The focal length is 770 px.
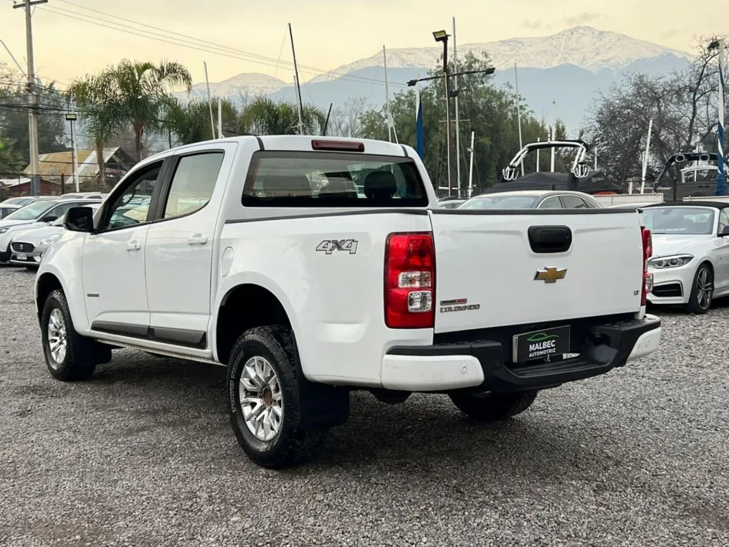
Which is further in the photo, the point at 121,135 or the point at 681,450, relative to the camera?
the point at 121,135

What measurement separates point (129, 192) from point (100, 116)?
32132 millimetres

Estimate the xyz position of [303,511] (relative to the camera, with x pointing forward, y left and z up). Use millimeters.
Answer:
(3873, 304, -1193)

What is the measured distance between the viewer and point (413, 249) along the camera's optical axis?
12.0ft

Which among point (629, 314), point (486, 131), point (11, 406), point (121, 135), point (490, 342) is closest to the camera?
point (490, 342)

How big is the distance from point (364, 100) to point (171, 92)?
39.7m

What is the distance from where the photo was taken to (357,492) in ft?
13.5

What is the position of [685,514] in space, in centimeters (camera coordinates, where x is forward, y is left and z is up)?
(380, -158, -118)

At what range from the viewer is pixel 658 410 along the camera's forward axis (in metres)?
5.71

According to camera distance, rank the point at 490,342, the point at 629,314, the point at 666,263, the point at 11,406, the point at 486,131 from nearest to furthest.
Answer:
the point at 490,342 → the point at 629,314 → the point at 11,406 → the point at 666,263 → the point at 486,131

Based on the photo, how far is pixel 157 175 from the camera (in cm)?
581

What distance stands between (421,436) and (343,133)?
66.5 meters

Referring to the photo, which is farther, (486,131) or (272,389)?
(486,131)

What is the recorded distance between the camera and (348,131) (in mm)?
71812

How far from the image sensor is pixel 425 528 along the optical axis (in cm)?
365

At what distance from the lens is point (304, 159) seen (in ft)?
17.6

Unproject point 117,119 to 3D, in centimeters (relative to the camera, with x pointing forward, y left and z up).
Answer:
(3594, 1146, 716)

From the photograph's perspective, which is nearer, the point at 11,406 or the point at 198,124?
the point at 11,406

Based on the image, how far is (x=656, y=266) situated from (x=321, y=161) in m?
6.54

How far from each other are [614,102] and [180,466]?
5276cm

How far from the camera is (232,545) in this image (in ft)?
11.5

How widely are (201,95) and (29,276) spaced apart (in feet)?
84.1

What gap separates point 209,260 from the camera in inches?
192
